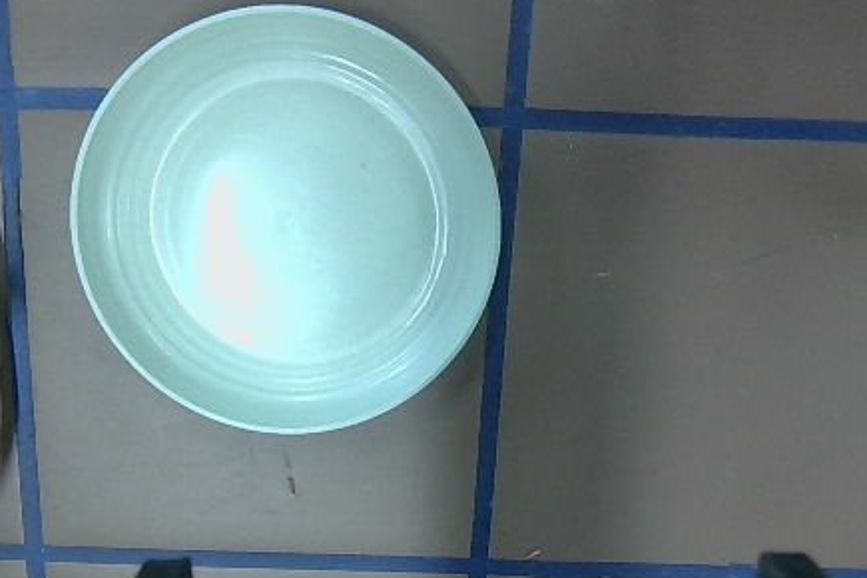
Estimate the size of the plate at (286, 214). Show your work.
True size ~ 19.6 cm
Edges: (286, 4), (286, 431)
Size in the image = 431 - 4 = 427 px
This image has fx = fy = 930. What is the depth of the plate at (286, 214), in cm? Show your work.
Distance = focal length * true size / size in the image = 930 * 19.6 / 427 = 42.7 cm
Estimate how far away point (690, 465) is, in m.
0.492
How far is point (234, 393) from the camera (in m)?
0.457
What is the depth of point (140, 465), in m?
0.486
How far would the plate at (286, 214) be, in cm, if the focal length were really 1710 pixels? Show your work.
Distance = focal length * true size / size in the image = 1710 * 19.6 / 427 = 78.5 cm
